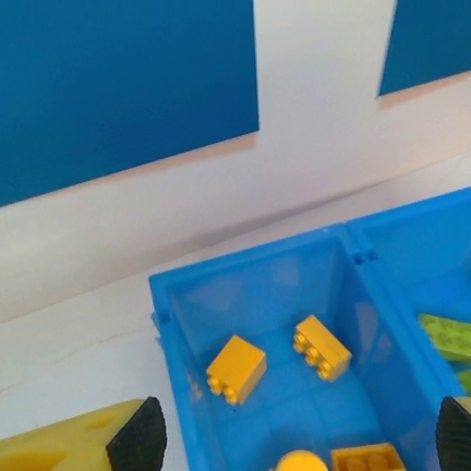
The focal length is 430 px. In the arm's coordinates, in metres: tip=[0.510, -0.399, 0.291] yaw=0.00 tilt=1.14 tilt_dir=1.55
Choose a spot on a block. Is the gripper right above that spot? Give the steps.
Block: at (238, 367)
Where the gripper would land: below the image
Offset right in the image ≈ -0.040 m
Offset up in the image ≈ 0.122 m
Image right, in the arm's axes = (cos(yaw), sin(yaw)) = (cos(0.00), sin(0.00)) = (1.000, 0.000)
Image up, in the arm's axes = (-sin(yaw), cos(yaw)) = (0.000, 1.000)
Move = offset right × image right + offset up × image up = -0.040 × (1.000, 0.000) + 0.122 × (0.000, 1.000) = (-0.040, 0.122) m
New position = tip + move = (0.510, -0.399) + (-0.040, 0.122) = (0.470, -0.277) m
Length of the move = √((-0.040)² + 0.122²) = 0.128 m
Lined up (within 0.02 m)? 0.128 ≥ 0.02, so no
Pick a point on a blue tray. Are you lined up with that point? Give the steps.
Blue tray: at (468, 255)
Where the gripper would land: below the image
Offset right in the image ≈ 0.178 m
Offset up in the image ≈ 0.241 m
Image right, in the arm's axes = (cos(yaw), sin(yaw)) = (cos(0.00), sin(0.00)) = (1.000, 0.000)
Image up, in the arm's axes = (-sin(yaw), cos(yaw)) = (0.000, 1.000)
Move = offset right × image right + offset up × image up = 0.178 × (1.000, 0.000) + 0.241 × (0.000, 1.000) = (0.178, 0.241) m
New position = tip + move = (0.510, -0.399) + (0.178, 0.241) = (0.688, -0.158) m
Length of the move = √(0.178² + 0.241²) = 0.300 m
Lined up (within 0.02 m)? 0.300 ≥ 0.02, so no
